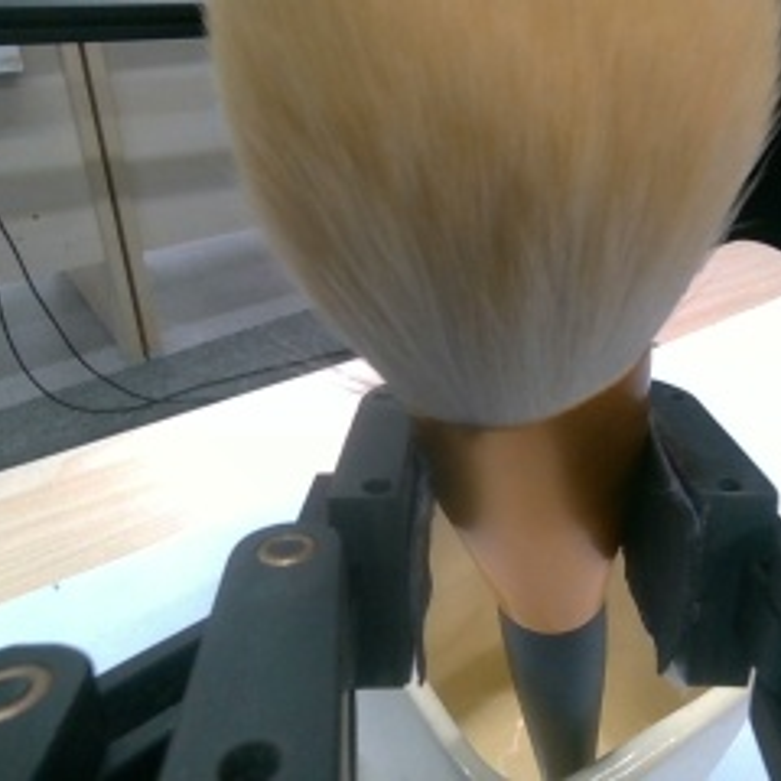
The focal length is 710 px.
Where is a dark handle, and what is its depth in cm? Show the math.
Position in the image: (564, 691)
Endpoints: (520, 697), (601, 691)
Apparent size = √((601 - 520)² + (697 - 691)²) = 81 px
Actual size ≈ 1.3 cm
Distance from the camera = focal length × actual size / apparent size = 710 × 1.3 / 81 = 11.4 cm
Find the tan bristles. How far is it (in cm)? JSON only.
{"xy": [499, 196], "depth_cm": 5.5}
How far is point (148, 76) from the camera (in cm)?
118.5
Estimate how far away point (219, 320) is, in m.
1.596
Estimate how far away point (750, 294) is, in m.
0.541
